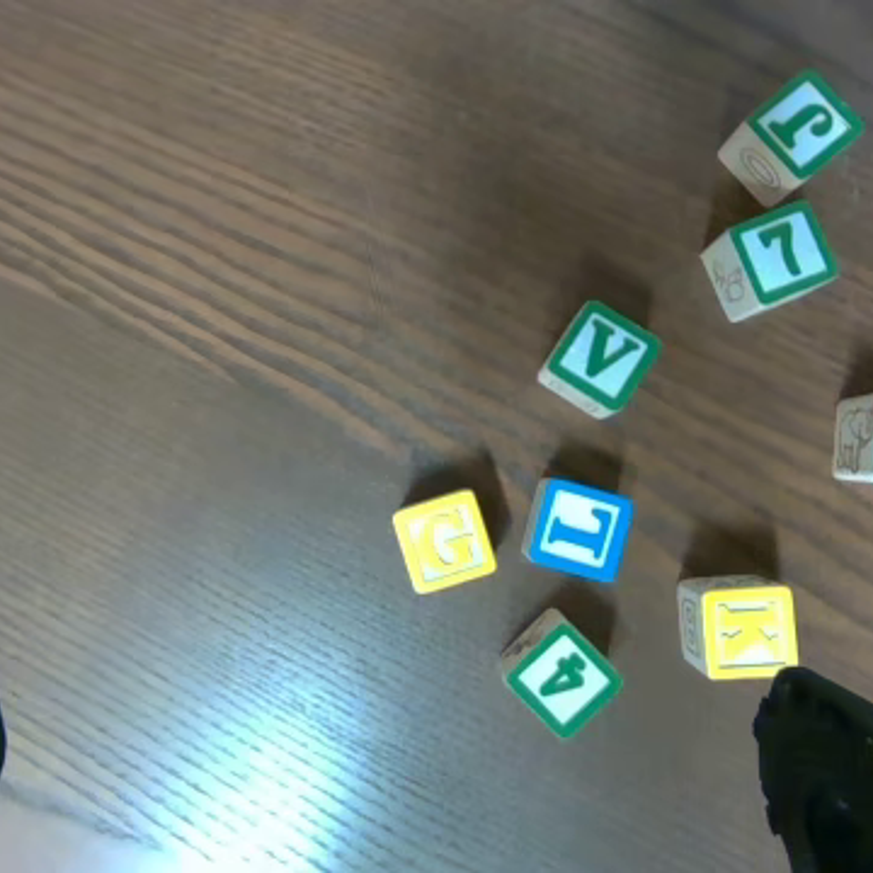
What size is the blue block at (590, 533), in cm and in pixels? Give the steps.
Real size ≈ 3.2 cm
Edge pixels: (532, 518), (624, 542)
Size in the image = √((624 − 532)² + (542 − 518)²) = 95 px
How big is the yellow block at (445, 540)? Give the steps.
Real size ≈ 3.0 cm
Edge pixels: (402, 554), (485, 528)
Size in the image = √((485 − 402)² + (554 − 528)²) = 87 px
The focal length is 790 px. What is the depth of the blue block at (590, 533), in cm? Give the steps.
Depth = focal length × real size / size in the image = 790 × 3.2 / 95 = 26.6 cm
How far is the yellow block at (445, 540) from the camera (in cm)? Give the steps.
Depth = focal length × real size / size in the image = 790 × 3.0 / 87 = 27.2 cm
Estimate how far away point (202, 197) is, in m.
0.321
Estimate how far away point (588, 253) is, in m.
0.306
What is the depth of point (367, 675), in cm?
30.5
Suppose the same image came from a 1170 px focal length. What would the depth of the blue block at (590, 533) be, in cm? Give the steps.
Depth = focal length × real size / size in the image = 1170 × 3.2 / 95 = 39.4 cm
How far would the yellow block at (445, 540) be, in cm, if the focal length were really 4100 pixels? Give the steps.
Depth = focal length × real size / size in the image = 4100 × 3.0 / 87 = 141.4 cm
